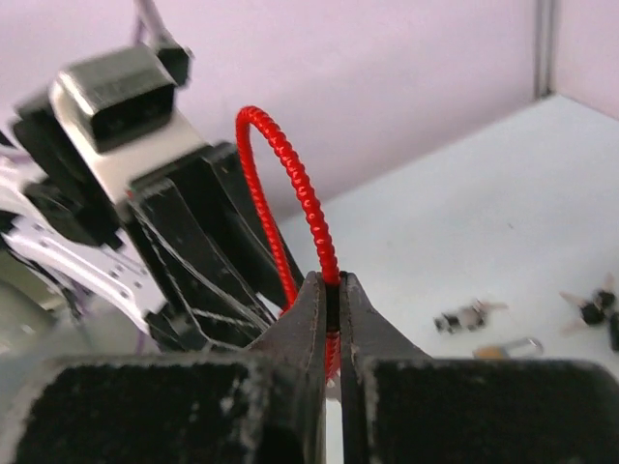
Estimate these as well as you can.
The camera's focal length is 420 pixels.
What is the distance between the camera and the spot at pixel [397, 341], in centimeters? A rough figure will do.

That's 8 cm.

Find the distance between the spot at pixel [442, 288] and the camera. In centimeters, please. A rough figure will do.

Estimated at 56 cm.

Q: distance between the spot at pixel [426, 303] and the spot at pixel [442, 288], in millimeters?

The distance is about 32 mm.

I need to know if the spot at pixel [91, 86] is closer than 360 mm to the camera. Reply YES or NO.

YES

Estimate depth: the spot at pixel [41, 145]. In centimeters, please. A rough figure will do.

Roughly 26 cm.

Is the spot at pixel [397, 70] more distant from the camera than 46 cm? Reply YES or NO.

YES

